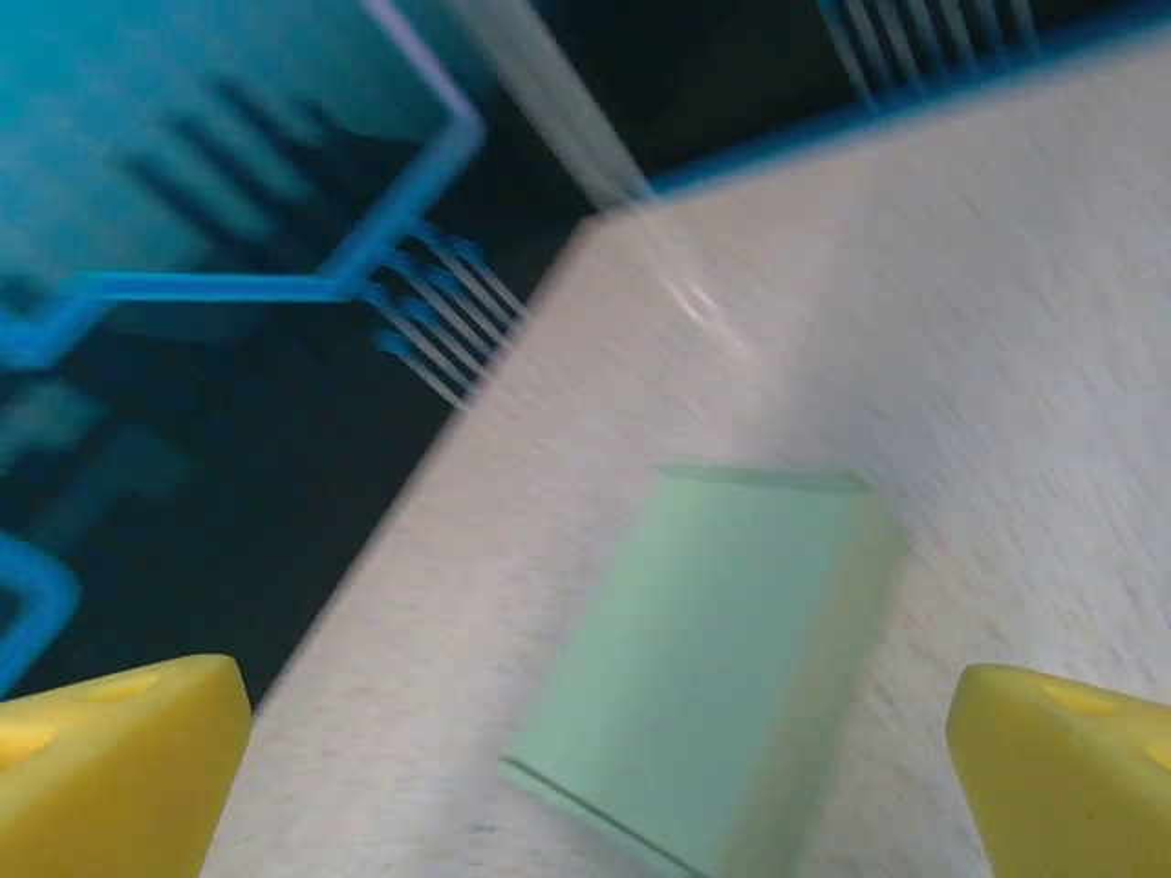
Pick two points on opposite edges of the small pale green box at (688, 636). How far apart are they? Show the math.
Real span ≈ 10.6 cm
Edge pixels: (600, 588), (839, 719)
Apparent span = sqrt((839 - 600)^2 + (719 - 588)^2) = 273 px
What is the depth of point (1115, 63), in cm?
38.9
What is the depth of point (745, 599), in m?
0.259
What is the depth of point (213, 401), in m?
0.484
